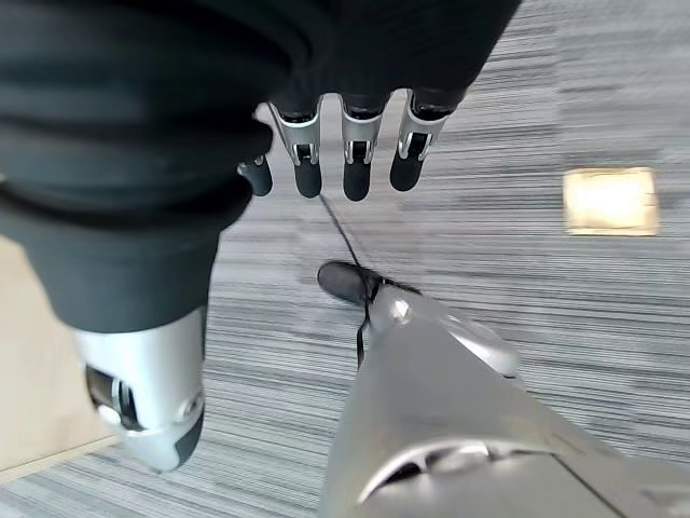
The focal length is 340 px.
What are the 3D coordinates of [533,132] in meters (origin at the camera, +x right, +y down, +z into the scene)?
(0.330, -0.229, 0.548)

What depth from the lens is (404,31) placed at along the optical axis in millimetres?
63

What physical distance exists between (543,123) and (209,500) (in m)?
0.868

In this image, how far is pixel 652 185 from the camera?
0.506 metres

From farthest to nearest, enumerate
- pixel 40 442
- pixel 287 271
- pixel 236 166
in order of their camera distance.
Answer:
pixel 287 271
pixel 40 442
pixel 236 166

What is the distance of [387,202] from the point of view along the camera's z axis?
590 millimetres

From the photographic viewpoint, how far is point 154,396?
0.079 metres

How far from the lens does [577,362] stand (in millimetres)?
513

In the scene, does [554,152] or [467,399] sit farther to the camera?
[554,152]

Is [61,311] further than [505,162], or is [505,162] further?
[505,162]

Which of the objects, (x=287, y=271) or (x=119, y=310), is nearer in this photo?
(x=119, y=310)

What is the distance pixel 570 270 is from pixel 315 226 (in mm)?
416

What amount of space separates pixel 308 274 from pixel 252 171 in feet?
1.530

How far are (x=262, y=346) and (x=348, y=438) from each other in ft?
1.647

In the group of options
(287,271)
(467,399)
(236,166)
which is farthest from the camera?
(287,271)

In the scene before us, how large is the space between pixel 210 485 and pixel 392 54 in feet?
2.445

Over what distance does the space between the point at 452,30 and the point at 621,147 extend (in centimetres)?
61.6

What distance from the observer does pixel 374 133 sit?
14.8cm

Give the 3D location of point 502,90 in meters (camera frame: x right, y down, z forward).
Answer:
(0.287, -0.302, 0.559)

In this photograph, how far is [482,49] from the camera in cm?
7.5

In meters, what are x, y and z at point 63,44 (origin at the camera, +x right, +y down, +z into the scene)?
(-0.029, -0.025, 0.036)

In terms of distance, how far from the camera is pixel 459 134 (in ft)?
1.873

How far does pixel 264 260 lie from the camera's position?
0.642 metres
